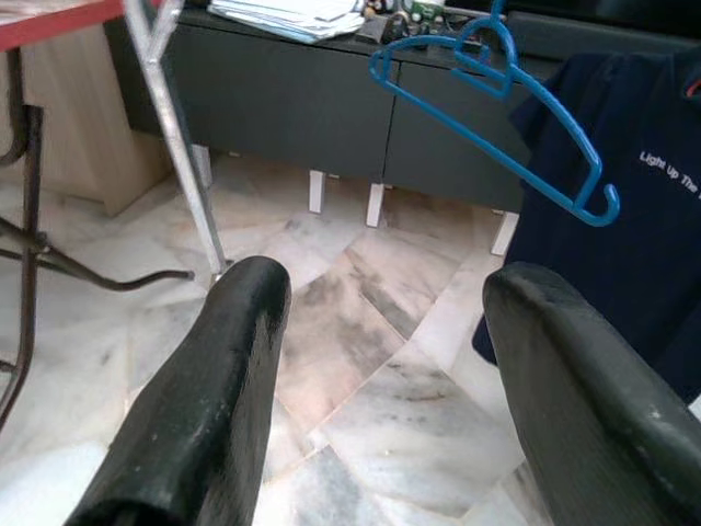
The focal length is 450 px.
The camera sees the spot at 427,469 at a depth of 0.870 m.
In this image, the depth of the spot at 10,418 is roughly 0.853 m.
The spot at 160,319 appears at a camera distance of 1.062 m.
The distance between the lens and the spot at 52,367 is 0.935 m.
The spot at 474,396 is at a depth of 1.003 m.
In this image, the depth of the spot at 322,367 is roughly 1.016 m.
The depth at the spot at 159,339 is 1.019 m.
